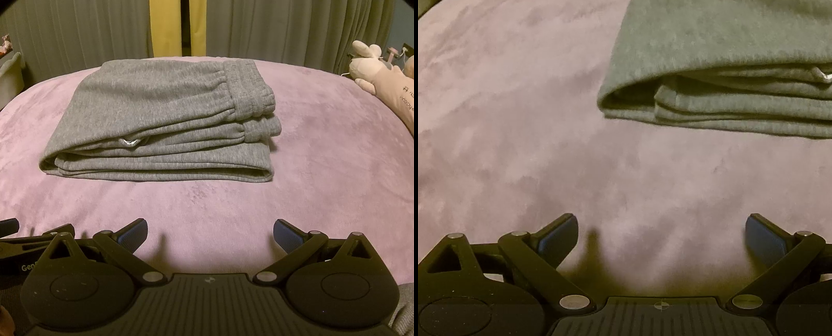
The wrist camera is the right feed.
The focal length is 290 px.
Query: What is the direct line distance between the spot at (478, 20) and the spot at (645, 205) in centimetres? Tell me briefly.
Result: Close to 44.7cm.
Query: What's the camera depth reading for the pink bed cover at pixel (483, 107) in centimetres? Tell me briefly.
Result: Around 27.8cm.
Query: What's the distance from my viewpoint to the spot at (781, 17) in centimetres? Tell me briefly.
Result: That's 22.8cm.
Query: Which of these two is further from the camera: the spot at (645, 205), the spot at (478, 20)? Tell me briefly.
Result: I'd go with the spot at (478, 20).
